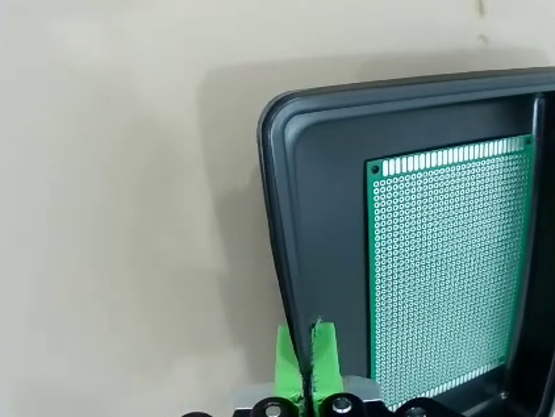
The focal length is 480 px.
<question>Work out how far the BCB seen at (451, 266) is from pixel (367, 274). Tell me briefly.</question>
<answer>About 3.5cm.</answer>
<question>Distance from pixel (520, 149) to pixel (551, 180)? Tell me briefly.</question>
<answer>About 2.0cm.</answer>
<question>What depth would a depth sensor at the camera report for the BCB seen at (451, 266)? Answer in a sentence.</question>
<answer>It's about 16.6cm away.</answer>
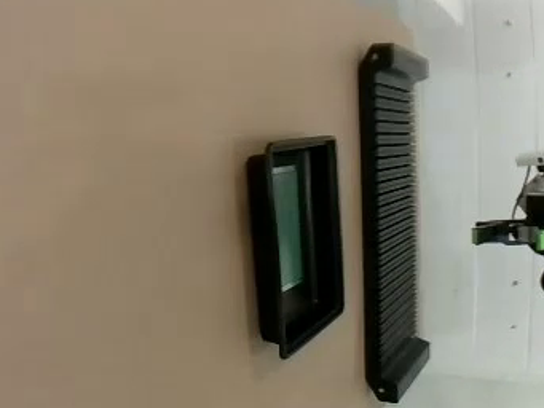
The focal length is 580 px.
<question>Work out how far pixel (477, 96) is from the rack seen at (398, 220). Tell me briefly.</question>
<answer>About 117.4cm.</answer>
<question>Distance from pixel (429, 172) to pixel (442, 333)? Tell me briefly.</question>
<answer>About 56.7cm.</answer>
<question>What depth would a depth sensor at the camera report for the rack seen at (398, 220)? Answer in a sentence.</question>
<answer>It's about 78.6cm away.</answer>
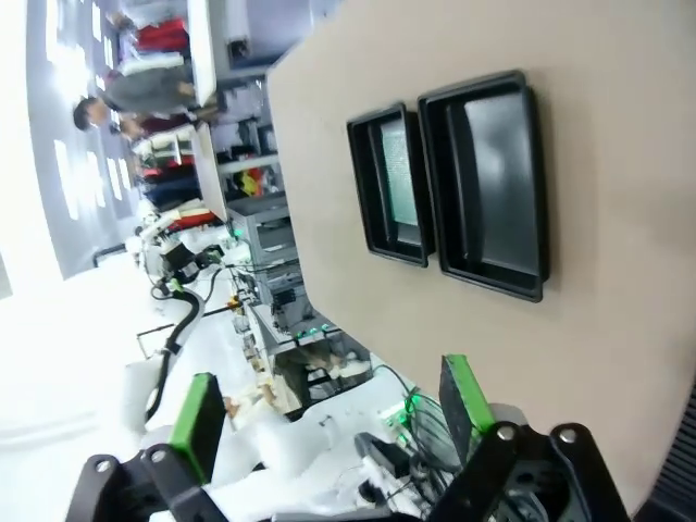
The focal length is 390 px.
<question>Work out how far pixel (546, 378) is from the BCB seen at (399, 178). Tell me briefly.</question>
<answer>About 29.9cm.</answer>
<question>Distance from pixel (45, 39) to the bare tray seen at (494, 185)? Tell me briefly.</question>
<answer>About 546.4cm.</answer>
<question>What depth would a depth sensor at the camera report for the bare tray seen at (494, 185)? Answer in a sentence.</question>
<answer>It's about 35.1cm away.</answer>
